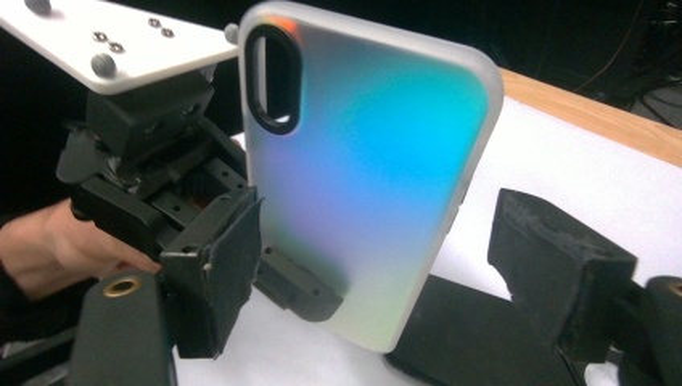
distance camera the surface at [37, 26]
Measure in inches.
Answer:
5 inches
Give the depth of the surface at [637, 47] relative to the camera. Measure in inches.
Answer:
48 inches
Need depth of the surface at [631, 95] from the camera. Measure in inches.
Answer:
55 inches
